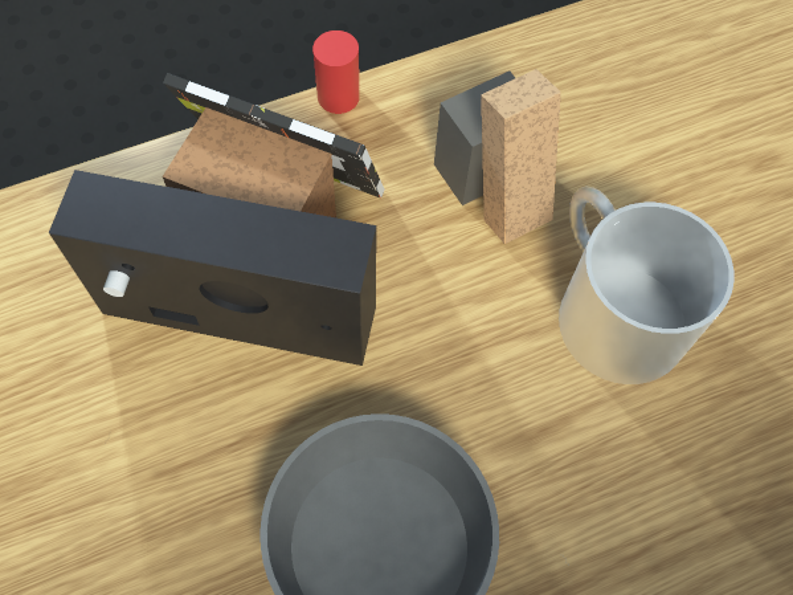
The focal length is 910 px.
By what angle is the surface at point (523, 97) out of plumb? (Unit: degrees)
77
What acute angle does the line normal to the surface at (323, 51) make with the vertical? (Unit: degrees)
1
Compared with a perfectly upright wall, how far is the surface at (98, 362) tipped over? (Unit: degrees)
90
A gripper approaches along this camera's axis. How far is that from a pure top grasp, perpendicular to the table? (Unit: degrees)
25
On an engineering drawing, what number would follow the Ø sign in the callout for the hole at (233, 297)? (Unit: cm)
4.3
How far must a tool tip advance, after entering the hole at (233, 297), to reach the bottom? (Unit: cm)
0.4
